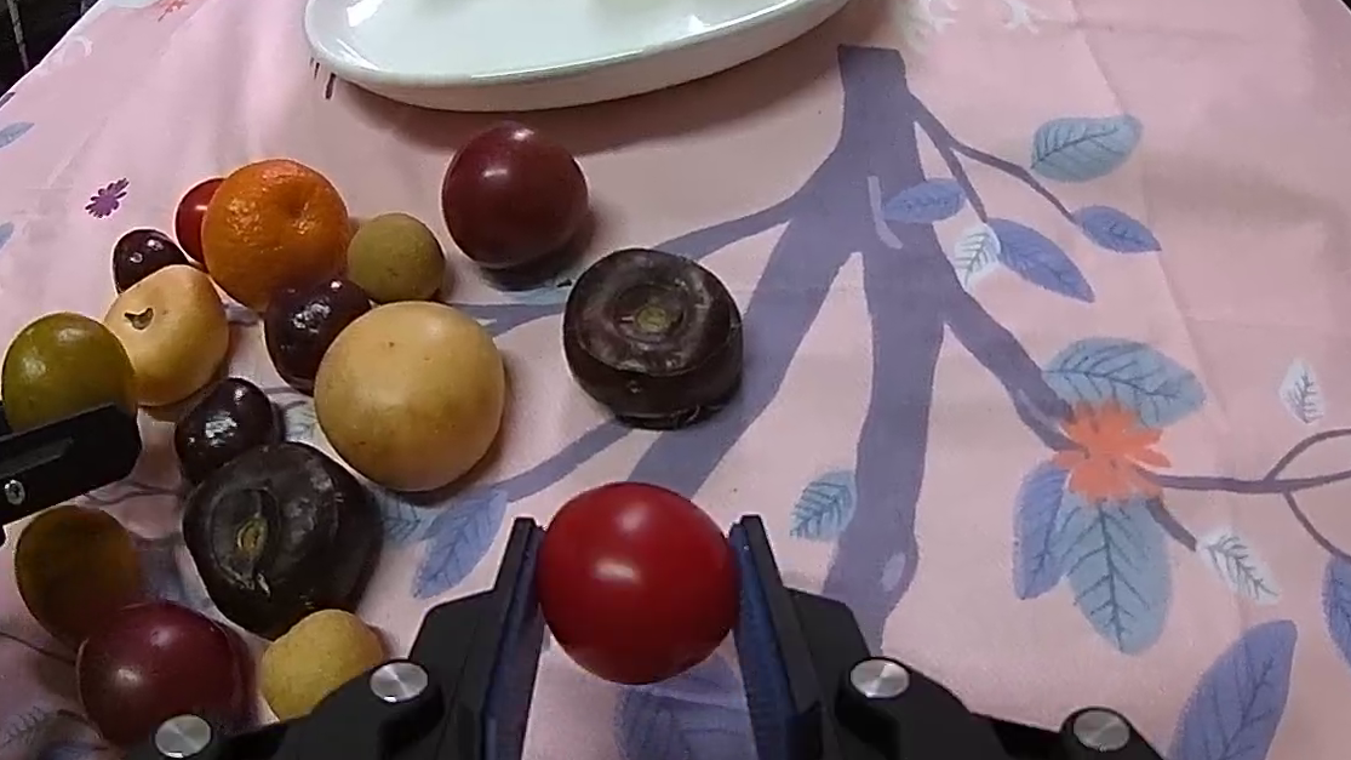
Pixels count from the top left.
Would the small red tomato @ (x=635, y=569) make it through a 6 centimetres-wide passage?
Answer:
yes
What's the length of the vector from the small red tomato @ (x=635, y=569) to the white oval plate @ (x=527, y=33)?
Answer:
24.4 centimetres
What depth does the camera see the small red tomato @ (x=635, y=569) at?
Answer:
10.0 centimetres
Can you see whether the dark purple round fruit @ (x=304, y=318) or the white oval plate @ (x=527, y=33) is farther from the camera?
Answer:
the white oval plate
